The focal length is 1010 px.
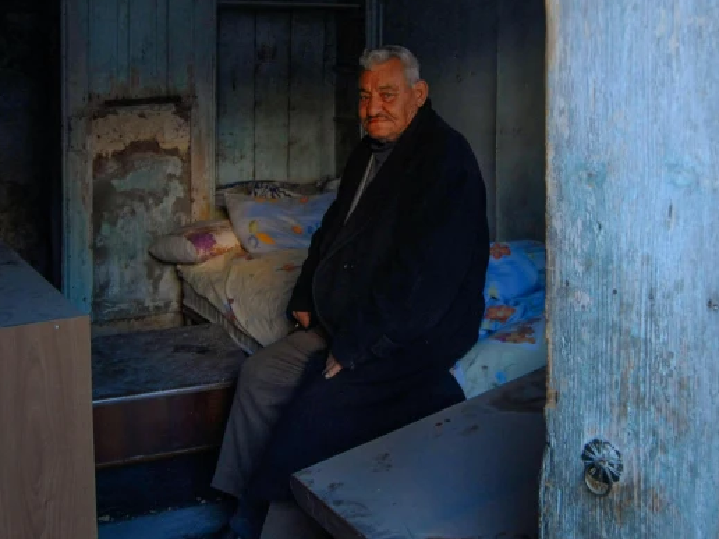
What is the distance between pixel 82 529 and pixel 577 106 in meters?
1.54

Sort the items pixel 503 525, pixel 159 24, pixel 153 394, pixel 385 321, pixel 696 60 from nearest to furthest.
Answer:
1. pixel 696 60
2. pixel 503 525
3. pixel 385 321
4. pixel 153 394
5. pixel 159 24

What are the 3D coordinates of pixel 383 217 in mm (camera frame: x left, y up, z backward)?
(-69, 147, -2881)

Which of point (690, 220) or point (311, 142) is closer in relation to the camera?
point (690, 220)

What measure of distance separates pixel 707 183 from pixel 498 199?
3.42 m

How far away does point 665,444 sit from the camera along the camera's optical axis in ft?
3.67

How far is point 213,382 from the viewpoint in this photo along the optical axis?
3.54 meters

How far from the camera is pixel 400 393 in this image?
279 cm

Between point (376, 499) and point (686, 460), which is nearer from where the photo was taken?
point (686, 460)

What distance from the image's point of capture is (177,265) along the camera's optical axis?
4762 mm

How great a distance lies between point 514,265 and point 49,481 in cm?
200

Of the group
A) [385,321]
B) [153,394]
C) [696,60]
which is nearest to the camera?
[696,60]

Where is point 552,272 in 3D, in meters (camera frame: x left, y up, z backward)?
(-0.23, 0.00, -1.23)

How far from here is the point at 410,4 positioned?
4.94 m

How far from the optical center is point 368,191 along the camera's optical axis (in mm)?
2953

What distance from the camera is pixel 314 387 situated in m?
2.76

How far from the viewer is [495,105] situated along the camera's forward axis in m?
4.42

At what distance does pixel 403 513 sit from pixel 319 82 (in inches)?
156

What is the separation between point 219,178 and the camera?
5.32 metres

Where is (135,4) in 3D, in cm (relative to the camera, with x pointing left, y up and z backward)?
(102, 121, -463)

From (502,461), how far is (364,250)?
108 centimetres

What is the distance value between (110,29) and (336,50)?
1.34 m

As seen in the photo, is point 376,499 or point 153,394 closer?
point 376,499
